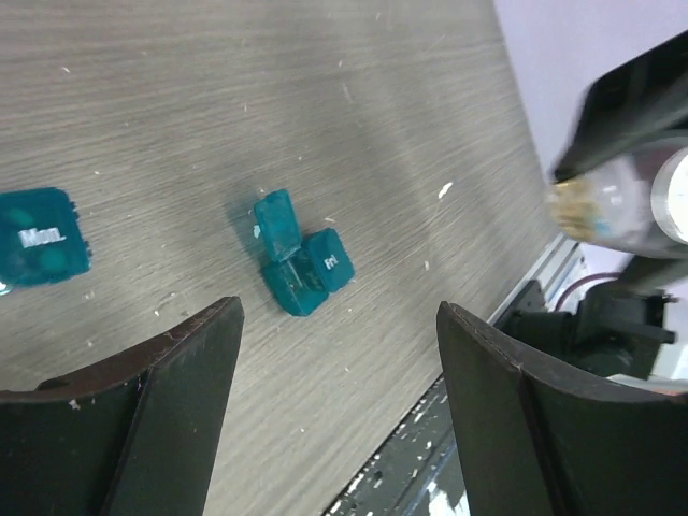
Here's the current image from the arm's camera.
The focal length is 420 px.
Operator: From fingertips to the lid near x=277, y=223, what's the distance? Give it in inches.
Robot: 4.6 in, roughly.
